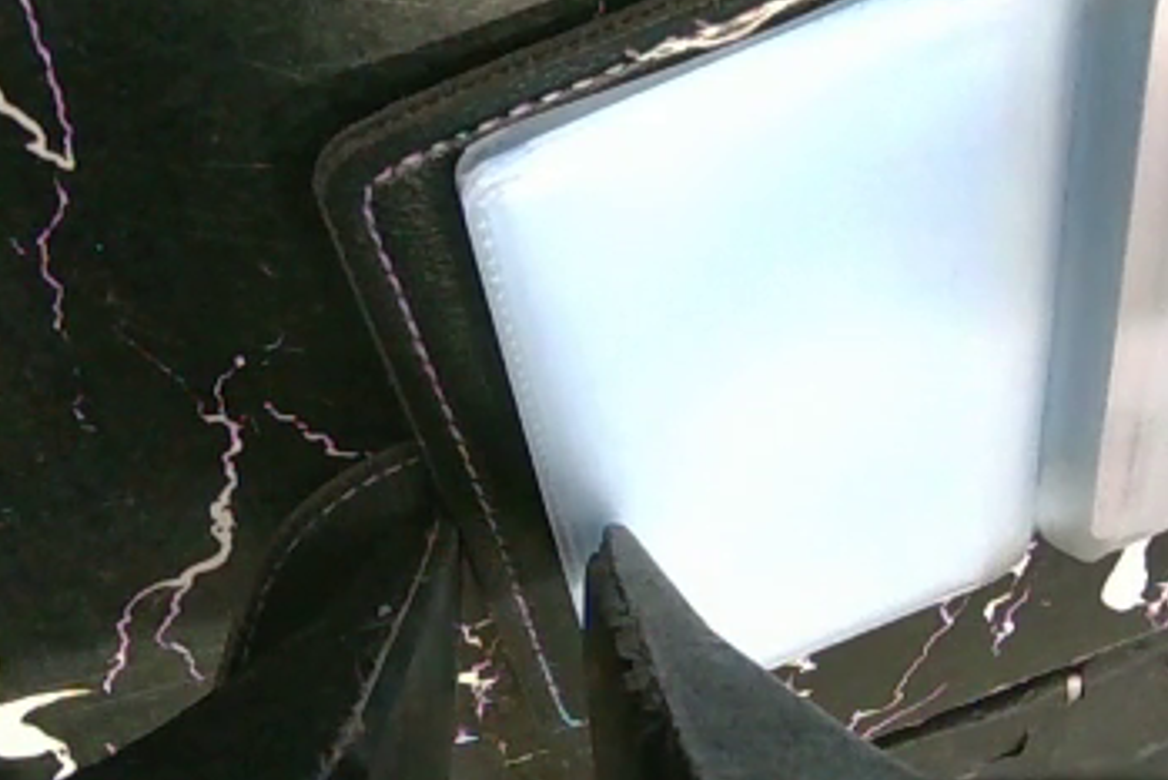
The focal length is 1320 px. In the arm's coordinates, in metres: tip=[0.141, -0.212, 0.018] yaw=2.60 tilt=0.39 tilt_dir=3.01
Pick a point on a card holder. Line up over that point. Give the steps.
Card holder: at (393, 202)
Going straight down, the gripper lands at: (518, 537)
Offset right in the picture ≈ -0.012 m
Offset up in the picture ≈ 0.050 m
Picture right, in the arm's axes = (cos(yaw), sin(yaw)) = (cos(2.60), sin(2.60)) = (-0.857, 0.516)
Picture up, in the arm's axes = (-sin(yaw), cos(yaw)) = (-0.516, -0.857)
Move = offset right × picture right + offset up × picture up = -0.012 × (-0.857, 0.516) + 0.050 × (-0.516, -0.857) = (-0.016, -0.049) m
Target = tip + move = (0.141, -0.212) + (-0.016, -0.049) = (0.125, -0.261) m
Distance to move = √((-0.016)² + (-0.049)²) = 0.052 m
Lined up before moving (within 0.02 m)? 0.052 ≥ 0.02, so no
